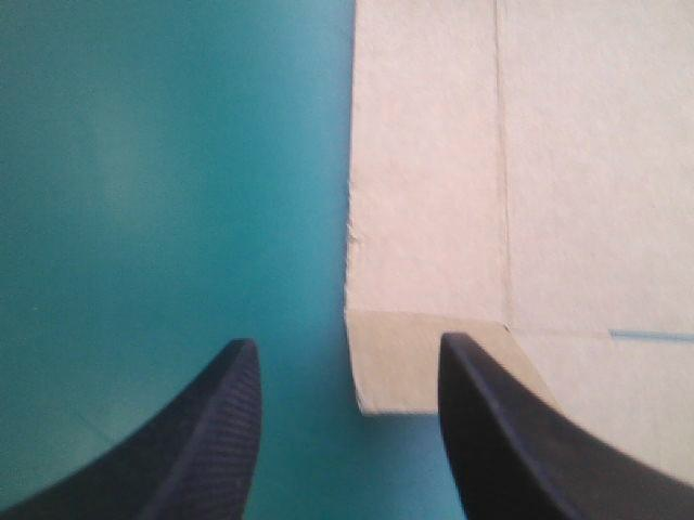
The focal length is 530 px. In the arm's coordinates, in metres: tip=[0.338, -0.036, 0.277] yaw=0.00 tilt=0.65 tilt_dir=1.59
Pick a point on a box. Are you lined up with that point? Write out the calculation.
Box: pixel (521, 163)
Where the gripper would land if it went straight down: (353, 383)
Error right in the picture ~ 0.111 m
Error up in the picture ~ 0.134 m
Picture right, in the arm's axes = (cos(yaw), sin(yaw)) = (cos(0.00), sin(0.00)) = (1.000, 0.000)
Picture up, in the arm's axes = (-sin(yaw), cos(yaw)) = (0.000, 1.000)
Move = error right * picture right + error up * picture up = 0.111 * (1.000, 0.000) + 0.134 * (0.000, 1.000) = (0.111, 0.134) m
Goal = tip + move = (0.338, -0.036) + (0.111, 0.134) = (0.449, 0.098) m
Length of the move = sqrt(0.111**2 + 0.134**2) = 0.174 m
Lined up (within 0.02 m)? 0.174 >= 0.02, so no
